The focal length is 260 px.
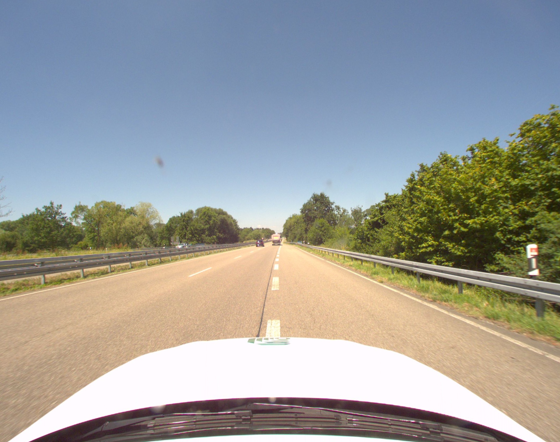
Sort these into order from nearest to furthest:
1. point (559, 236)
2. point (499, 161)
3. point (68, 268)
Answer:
point (559, 236), point (499, 161), point (68, 268)

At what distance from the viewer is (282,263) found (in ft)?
55.3

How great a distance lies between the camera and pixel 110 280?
10.1 m

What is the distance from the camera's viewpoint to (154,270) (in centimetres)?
1374

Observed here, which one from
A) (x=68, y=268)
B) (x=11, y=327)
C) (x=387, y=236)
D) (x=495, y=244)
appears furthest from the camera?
(x=387, y=236)

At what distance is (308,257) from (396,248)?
1002cm

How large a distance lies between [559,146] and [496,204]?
2219mm

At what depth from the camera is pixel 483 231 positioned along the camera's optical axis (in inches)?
338

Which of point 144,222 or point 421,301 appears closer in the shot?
point 421,301

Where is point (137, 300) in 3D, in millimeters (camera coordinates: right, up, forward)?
(-3767, -2063, 6568)

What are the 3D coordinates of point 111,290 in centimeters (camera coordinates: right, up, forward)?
(-537, -220, 790)

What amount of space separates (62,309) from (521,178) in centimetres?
1304

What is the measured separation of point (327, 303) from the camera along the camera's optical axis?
632cm

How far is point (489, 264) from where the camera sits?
7.73m

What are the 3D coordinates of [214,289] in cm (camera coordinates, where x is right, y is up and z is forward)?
(-209, -216, 809)

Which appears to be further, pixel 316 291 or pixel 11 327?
pixel 316 291

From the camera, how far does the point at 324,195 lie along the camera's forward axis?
5971 cm

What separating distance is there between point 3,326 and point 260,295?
525cm

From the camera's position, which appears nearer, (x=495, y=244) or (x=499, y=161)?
(x=495, y=244)

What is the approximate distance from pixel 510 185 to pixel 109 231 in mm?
56275

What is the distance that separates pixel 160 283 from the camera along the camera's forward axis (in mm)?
9183

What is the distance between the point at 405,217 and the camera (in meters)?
11.9

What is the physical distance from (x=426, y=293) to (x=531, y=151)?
5.95 m
